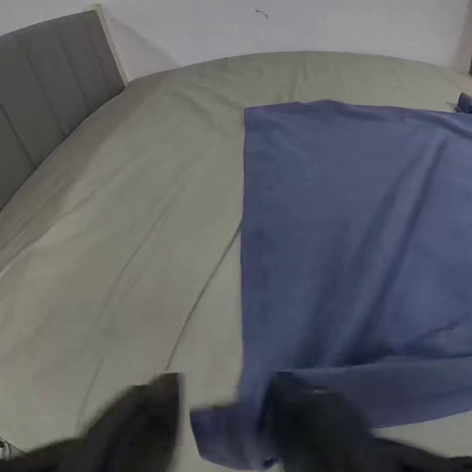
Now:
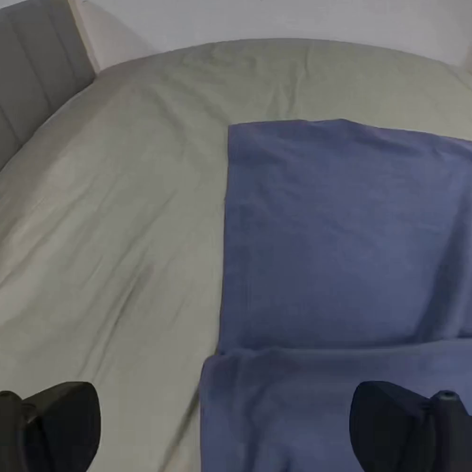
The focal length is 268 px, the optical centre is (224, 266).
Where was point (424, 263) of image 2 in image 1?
[389, 177]
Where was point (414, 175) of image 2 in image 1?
[384, 132]
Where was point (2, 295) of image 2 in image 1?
[64, 221]
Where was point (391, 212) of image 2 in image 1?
[363, 152]
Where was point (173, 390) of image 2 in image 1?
[209, 247]
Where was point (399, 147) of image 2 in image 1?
[373, 117]
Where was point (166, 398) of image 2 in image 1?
[204, 252]
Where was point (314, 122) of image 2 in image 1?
[307, 105]
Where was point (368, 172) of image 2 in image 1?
[347, 131]
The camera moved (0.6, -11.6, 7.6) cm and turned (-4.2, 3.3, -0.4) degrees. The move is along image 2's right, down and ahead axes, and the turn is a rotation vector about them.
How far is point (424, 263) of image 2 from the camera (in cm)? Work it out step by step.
Match in image 1: (389, 177)
Lens distortion: too large to triangulate
Depth ≈ 18.5 cm
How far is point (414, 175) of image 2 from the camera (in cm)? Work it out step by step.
Match in image 1: (384, 132)
Lens distortion: too large to triangulate
Depth ≈ 23.8 cm
